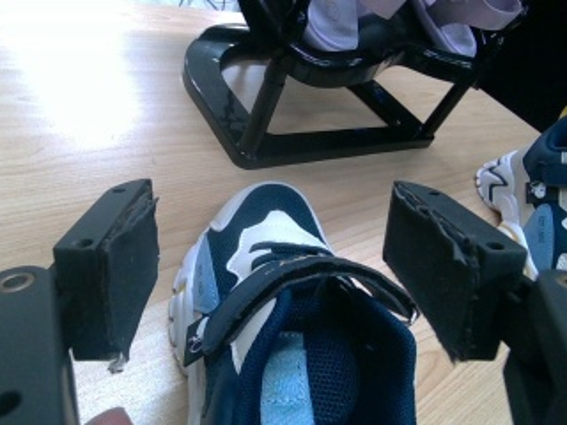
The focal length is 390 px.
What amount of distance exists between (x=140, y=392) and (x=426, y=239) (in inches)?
6.11

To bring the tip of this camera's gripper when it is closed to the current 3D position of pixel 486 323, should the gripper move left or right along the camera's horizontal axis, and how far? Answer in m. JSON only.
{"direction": "right", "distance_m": 0.045}

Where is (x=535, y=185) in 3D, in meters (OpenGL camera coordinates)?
(0.228, 0.025, -0.370)

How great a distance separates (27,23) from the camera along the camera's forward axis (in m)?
0.348

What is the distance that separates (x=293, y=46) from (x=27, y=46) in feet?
0.824

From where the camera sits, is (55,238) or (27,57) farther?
(27,57)

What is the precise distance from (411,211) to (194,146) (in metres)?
0.249

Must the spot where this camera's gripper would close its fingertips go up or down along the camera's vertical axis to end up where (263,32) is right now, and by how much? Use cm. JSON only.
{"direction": "up", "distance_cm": 11.7}

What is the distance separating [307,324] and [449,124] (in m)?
0.463

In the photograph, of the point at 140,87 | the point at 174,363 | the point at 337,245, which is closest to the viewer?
the point at 174,363

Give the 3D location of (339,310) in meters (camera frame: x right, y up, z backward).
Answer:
(0.023, -0.042, -0.167)

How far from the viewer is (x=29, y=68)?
1.007ft

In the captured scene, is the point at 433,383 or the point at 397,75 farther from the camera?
the point at 397,75

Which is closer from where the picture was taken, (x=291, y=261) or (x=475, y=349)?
(x=475, y=349)

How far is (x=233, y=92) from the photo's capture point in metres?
0.371

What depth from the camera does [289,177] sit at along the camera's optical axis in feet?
1.091

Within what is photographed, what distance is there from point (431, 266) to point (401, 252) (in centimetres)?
1.4

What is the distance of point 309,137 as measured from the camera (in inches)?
14.43

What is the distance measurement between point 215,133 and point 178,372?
0.210 meters

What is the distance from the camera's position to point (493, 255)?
0.074 metres

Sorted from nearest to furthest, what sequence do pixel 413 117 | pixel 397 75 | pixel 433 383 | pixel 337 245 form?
pixel 433 383 → pixel 337 245 → pixel 413 117 → pixel 397 75

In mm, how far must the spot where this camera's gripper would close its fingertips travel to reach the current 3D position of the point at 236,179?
203

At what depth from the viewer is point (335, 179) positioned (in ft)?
1.169

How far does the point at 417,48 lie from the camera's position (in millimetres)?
335

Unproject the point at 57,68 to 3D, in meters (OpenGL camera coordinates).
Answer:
(-0.199, 0.127, -0.319)

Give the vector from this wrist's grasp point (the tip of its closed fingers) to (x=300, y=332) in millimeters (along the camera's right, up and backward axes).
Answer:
(12, -54, -51)

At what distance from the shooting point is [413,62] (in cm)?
34.1
